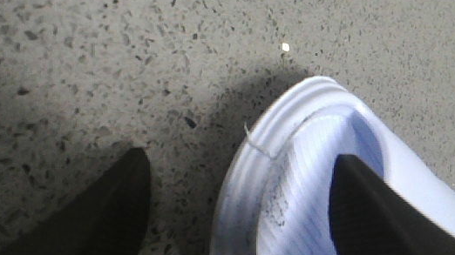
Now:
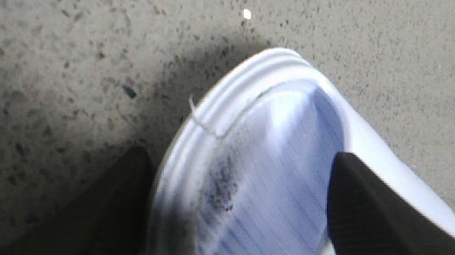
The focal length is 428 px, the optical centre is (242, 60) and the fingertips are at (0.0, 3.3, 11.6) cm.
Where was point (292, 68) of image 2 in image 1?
[331, 94]
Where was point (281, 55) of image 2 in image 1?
[320, 82]
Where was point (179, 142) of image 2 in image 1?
[239, 162]
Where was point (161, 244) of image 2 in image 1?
[228, 253]
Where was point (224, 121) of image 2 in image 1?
[276, 143]
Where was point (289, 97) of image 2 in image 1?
[329, 120]
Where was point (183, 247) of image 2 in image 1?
out of view
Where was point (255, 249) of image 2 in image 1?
out of view
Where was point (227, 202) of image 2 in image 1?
[279, 218]
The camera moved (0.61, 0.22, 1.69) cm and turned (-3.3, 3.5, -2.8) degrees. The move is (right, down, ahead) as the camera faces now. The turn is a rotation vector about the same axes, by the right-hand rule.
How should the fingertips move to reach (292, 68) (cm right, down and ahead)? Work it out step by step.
Same point in image 1: (331, 94)
Lens distortion: small
With the camera's turn undone = (331, 94) rotated by (3.3, -3.5, 2.8) degrees = (303, 73)
Parallax in x = 303 - 292 = 11 px
Pixels from centre = 303 - 242 = 61 px
Depth = (focal length * move right - pixels from centre * move ahead) / parallax = (428 * 0.61 - 61 * 1.69) / 11 = (261.08 - 103.09) / 11 = 157.99 / 11 = 14.4 cm
Right of the camera = (x - centre x) * depth / focal length = (292 - 242) * 14.4 / 428 = 1.7 cm
Down from the camera = (y - centre y) * depth / focal length = (68 - 60) * 14.4 / 428 = 0.3 cm
Offset = (right, down, depth) - fingertips = (1.7, 0.3, 14.4) - (0.0, 3.3, 11.6) = (1.7, -3.0, 2.8) cm
Between the fingers? no
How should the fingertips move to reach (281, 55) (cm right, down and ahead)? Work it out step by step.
Same point in image 1: (320, 82)
Lens distortion: small
With the camera's turn undone = (320, 82) rotated by (3.3, -3.5, 2.8) degrees = (293, 60)
Parallax in x = 293 - 281 = 12 px
Pixels from centre = 293 - 242 = 51 px
Depth = (focal length * move right - pixels from centre * move ahead) / parallax = (428 * 0.61 - 51 * 1.69) / 12 = (261.08 - 86.19) / 12 = 174.89 / 12 = 14.6 cm
Right of the camera = (x - centre x) * depth / focal length = (281 - 242) * 14.6 / 428 = 1.3 cm
Down from the camera = (y - centre y) * depth / focal length = (55 - 60) * 14.6 / 428 = -0.2 cm
Offset = (right, down, depth) - fingertips = (1.3, -0.2, 14.6) - (0.0, 3.3, 11.6) = (1.3, -3.5, 3.0) cm
Between the fingers? no
